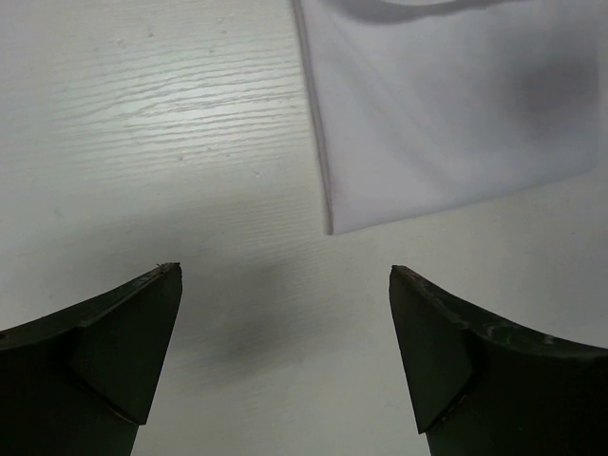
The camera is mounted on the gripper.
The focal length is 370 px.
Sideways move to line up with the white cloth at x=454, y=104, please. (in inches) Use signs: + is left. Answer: -4.8
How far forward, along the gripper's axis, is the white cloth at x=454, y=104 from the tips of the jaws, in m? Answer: 0.168
